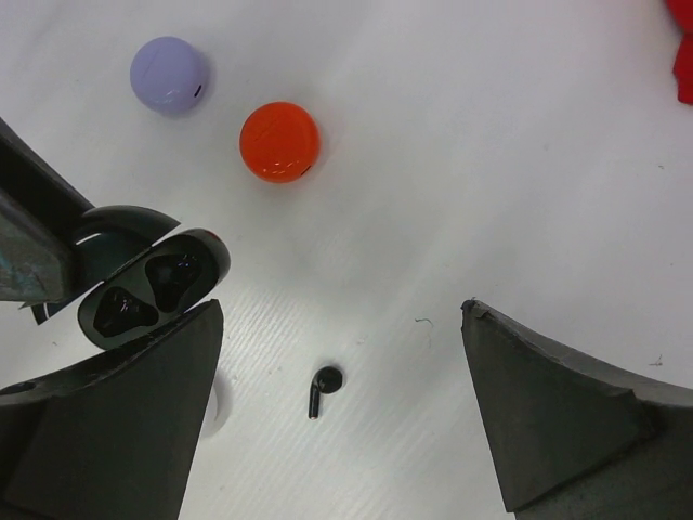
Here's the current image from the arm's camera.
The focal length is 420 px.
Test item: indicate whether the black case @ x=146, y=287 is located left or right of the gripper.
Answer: Left
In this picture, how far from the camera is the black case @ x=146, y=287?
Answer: 11.5 cm
